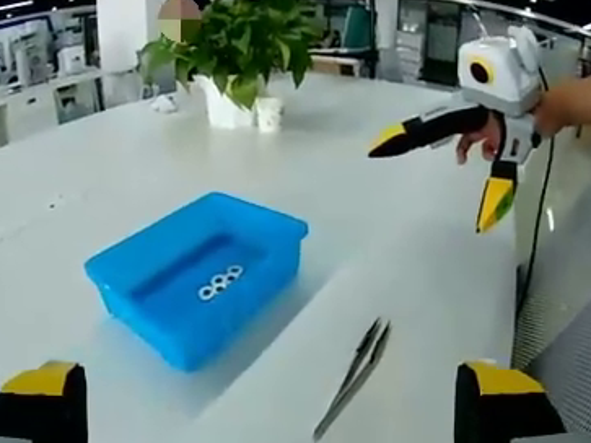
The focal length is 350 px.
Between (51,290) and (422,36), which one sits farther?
(422,36)

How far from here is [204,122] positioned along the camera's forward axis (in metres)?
0.810

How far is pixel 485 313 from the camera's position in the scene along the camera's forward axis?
0.926 ft

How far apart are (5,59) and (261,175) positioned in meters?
5.351

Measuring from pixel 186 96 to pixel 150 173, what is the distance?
71.5 centimetres

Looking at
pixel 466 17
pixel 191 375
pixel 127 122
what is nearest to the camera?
pixel 191 375

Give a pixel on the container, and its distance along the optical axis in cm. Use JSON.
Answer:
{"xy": [197, 276], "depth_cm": 31.6}

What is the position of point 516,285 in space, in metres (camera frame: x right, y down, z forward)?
(0.247, 0.072, 0.321)

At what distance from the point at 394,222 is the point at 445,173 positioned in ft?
0.758

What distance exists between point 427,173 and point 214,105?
497mm

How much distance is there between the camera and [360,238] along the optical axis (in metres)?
0.389

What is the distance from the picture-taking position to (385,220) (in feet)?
1.390

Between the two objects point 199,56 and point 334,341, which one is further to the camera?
point 199,56

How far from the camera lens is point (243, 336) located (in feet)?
0.855

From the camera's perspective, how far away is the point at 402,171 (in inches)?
22.50

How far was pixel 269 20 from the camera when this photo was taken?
23.84 inches

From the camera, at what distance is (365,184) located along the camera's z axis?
1.697 feet

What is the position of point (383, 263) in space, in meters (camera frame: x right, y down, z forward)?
(0.092, 0.043, 0.350)
